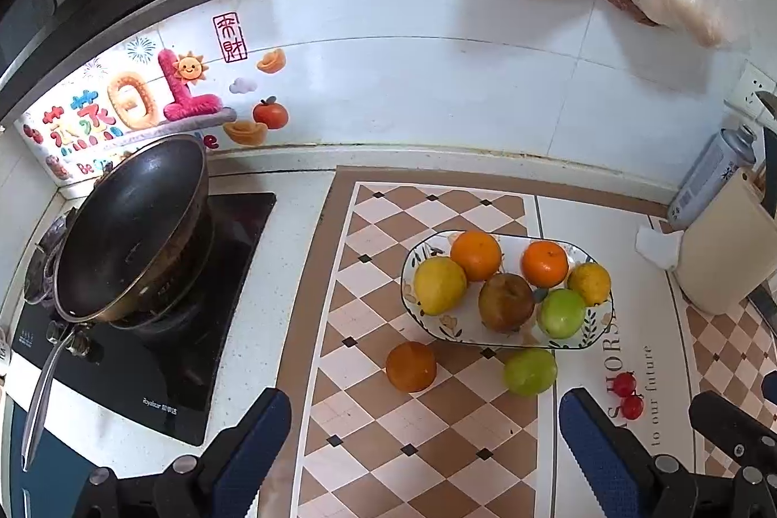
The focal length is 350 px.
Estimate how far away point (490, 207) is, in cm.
51.6
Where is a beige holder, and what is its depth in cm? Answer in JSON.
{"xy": [712, 247], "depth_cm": 37.4}
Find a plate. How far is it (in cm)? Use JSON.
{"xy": [460, 324], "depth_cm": 41.4}
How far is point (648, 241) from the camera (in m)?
0.483
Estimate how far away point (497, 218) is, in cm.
50.5
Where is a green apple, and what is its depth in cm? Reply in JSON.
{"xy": [561, 316], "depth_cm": 37.1}
